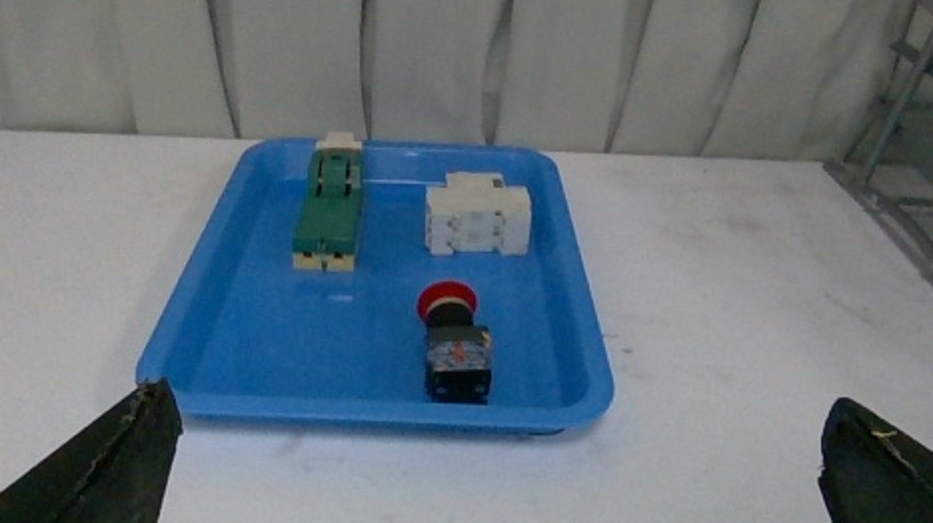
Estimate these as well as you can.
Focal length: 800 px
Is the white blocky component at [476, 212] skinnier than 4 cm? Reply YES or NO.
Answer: NO
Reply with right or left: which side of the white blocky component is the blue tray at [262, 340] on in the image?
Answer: left
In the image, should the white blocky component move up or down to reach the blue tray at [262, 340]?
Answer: down
